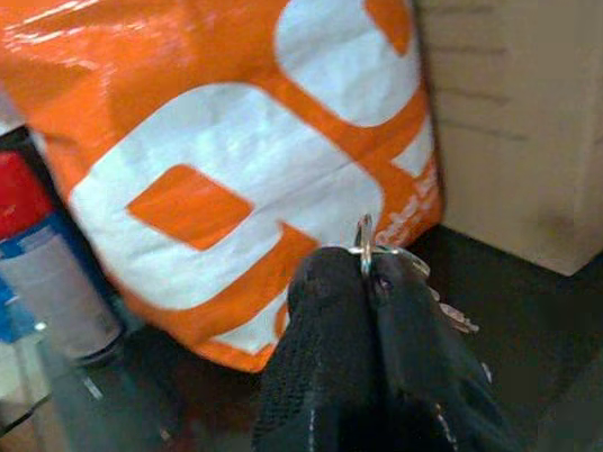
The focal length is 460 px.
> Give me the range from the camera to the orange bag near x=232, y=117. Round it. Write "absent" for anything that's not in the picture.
0.30 metres
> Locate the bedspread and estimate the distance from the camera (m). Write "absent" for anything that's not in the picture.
absent
